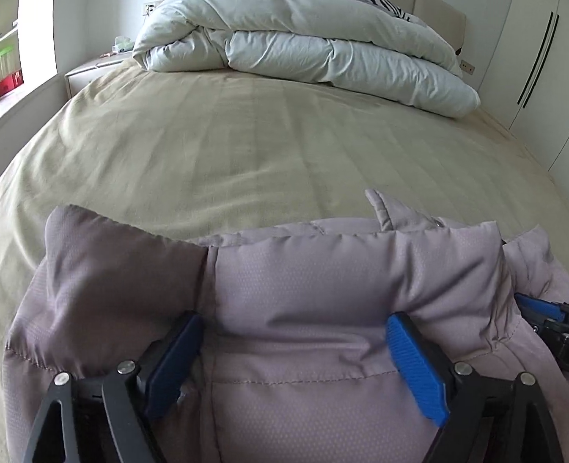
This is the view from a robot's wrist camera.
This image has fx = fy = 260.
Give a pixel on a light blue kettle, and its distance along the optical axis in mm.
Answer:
No light blue kettle in this image
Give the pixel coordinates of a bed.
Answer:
[206, 140]
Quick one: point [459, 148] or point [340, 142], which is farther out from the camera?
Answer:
Point [459, 148]
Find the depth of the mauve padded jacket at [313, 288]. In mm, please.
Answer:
118 mm
